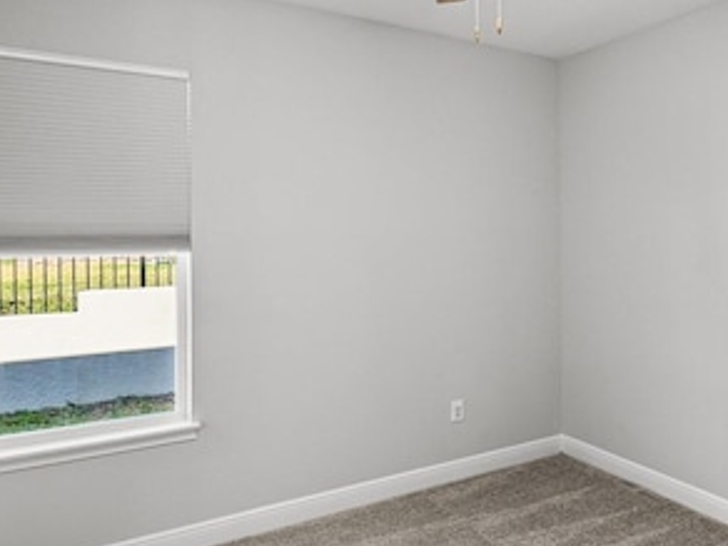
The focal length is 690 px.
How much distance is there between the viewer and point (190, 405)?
11.2 ft

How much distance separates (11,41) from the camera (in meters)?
3.12

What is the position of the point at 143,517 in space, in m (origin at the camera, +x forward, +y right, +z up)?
(3.35, -0.91, -1.07)

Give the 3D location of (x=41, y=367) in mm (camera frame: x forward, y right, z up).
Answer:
(3290, -1281, -397)

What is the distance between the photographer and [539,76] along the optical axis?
414cm

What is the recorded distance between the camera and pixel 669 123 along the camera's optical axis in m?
3.37

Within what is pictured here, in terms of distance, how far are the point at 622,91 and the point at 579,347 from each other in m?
1.57

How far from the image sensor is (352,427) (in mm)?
3733

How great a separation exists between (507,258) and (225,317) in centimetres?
163

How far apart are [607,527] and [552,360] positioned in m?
1.27

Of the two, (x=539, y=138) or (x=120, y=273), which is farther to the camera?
(x=539, y=138)

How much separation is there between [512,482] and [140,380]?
199cm

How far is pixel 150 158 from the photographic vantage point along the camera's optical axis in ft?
10.9

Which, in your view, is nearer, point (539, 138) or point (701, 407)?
point (701, 407)

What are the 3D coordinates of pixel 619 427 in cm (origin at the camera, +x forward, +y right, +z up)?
(379, 149, -91)

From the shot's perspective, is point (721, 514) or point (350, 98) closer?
point (721, 514)

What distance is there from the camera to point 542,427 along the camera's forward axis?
13.8ft

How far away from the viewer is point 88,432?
10.9 ft

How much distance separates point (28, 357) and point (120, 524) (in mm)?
807

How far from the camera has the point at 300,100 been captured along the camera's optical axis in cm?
357

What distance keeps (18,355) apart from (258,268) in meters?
0.99
